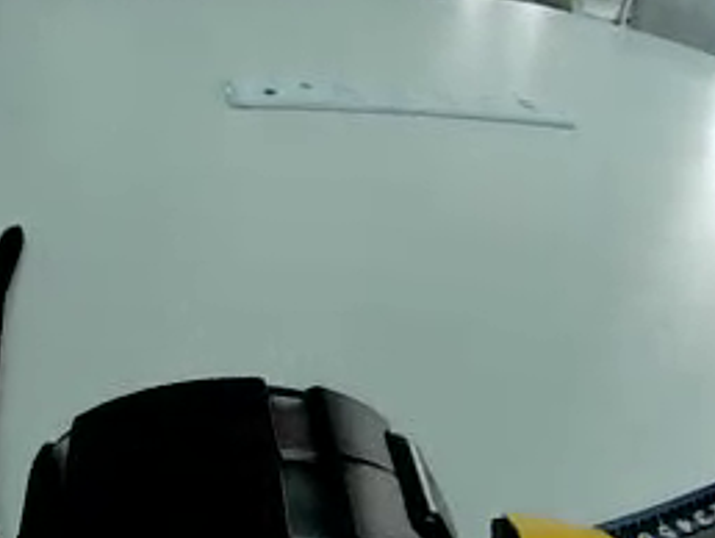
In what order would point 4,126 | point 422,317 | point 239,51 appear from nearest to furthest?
point 422,317, point 4,126, point 239,51

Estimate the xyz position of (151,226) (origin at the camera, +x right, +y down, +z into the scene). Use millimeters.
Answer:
(-97, -20, 264)

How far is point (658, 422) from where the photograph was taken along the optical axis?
0.212 m

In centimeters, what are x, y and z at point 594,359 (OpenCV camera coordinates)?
(10.2, 3.9, 23.7)

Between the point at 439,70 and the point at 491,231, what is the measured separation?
251 millimetres

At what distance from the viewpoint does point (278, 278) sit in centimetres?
24.8

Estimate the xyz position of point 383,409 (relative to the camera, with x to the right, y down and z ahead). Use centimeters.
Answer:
(1.0, 4.9, 20.2)

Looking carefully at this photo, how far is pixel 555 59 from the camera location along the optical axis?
60.4cm

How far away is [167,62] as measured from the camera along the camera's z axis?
44.0 centimetres

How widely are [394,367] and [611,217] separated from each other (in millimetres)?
195

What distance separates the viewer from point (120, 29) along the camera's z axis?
0.505 m

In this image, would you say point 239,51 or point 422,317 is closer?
point 422,317

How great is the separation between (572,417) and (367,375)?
8.1cm

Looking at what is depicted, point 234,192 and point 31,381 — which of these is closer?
point 31,381

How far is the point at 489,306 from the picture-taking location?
255mm

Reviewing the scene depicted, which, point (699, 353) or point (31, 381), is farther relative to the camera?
point (699, 353)

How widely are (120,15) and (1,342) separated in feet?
1.573

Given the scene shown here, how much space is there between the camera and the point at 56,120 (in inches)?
13.28

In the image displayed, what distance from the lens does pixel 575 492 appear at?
18.3 cm

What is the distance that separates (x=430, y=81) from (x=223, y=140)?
0.686 ft

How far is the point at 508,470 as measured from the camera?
18.8 centimetres

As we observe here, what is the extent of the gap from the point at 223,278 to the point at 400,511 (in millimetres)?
172

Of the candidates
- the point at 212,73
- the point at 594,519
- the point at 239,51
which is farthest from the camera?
the point at 239,51
